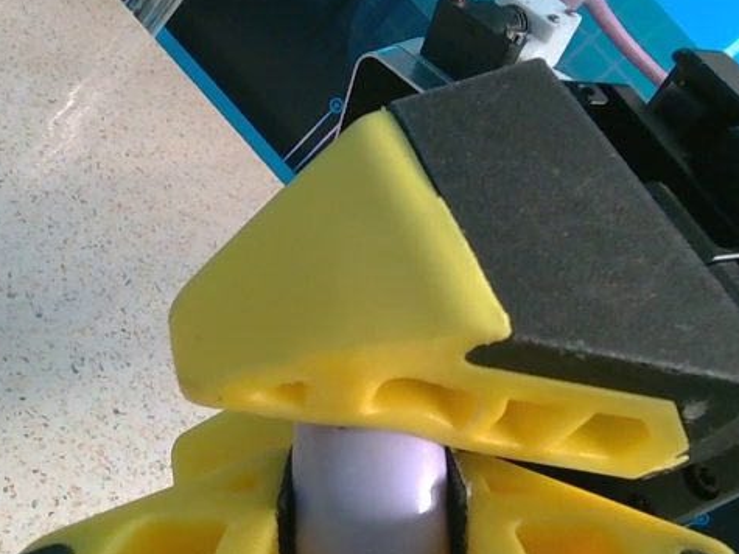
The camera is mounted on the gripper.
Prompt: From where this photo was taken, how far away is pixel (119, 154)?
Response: Relative to the camera, pixel (119, 154) sits at a depth of 0.482 metres.

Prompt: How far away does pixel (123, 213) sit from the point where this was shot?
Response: From where the picture was taken, pixel (123, 213) is about 0.438 metres away.

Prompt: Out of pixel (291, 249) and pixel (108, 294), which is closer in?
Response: When pixel (291, 249) and pixel (108, 294) are compared by distance to the camera, the closer is pixel (291, 249).

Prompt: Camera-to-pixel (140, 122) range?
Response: Pixel (140, 122) appears at a camera distance of 0.541 metres.

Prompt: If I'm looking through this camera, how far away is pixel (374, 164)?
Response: In this image, the depth of pixel (374, 164) is roughly 0.070 metres.

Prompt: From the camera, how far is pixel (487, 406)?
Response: The distance between the lens and pixel (487, 406) is 0.068 metres.

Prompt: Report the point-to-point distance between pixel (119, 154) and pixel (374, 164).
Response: The segment joining pixel (119, 154) and pixel (374, 164) has a length of 0.467 metres.

